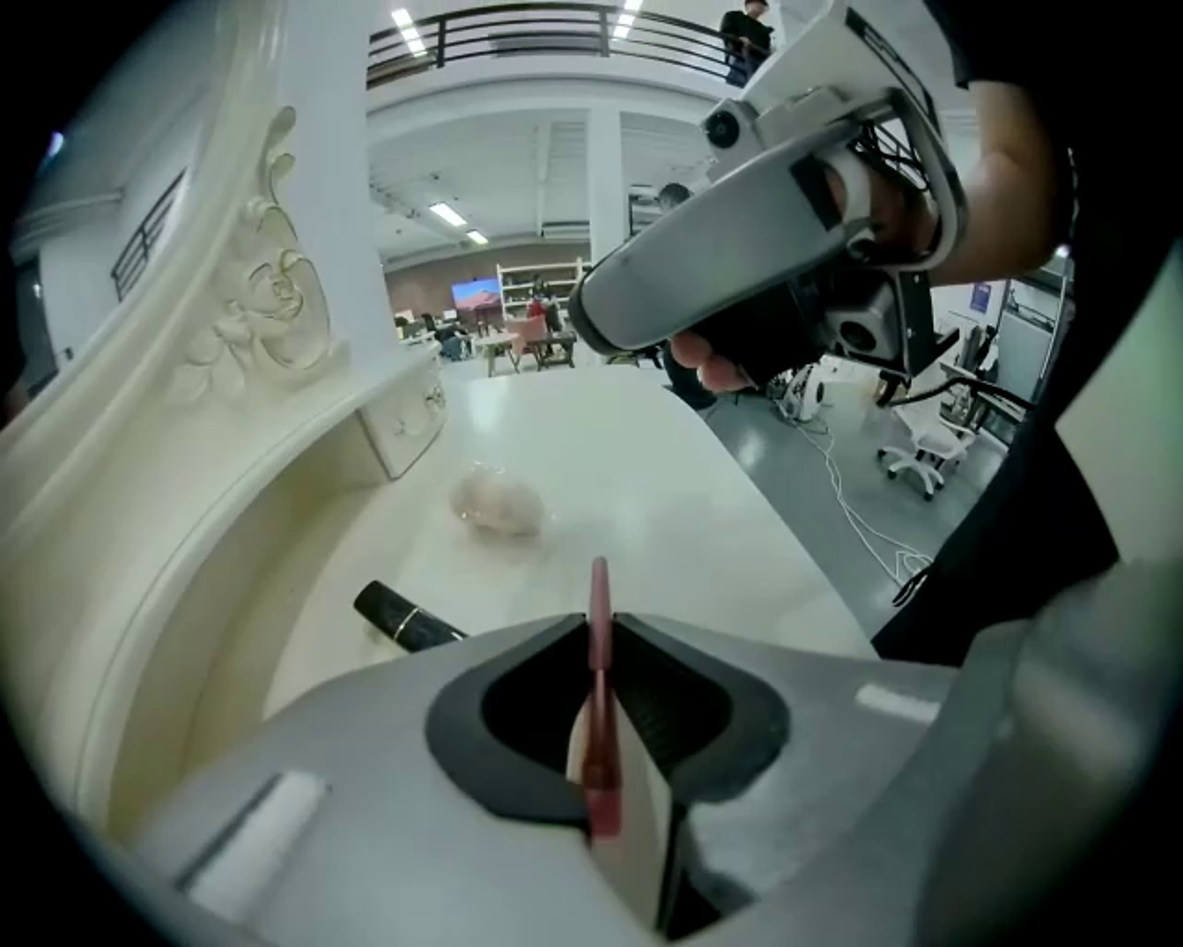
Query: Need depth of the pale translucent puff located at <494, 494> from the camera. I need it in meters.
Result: 0.153 m
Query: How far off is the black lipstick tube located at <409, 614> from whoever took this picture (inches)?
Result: 4.2 in
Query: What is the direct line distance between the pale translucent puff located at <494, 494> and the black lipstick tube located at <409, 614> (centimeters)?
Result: 7.6 cm
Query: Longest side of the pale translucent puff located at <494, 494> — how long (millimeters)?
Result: 55 mm
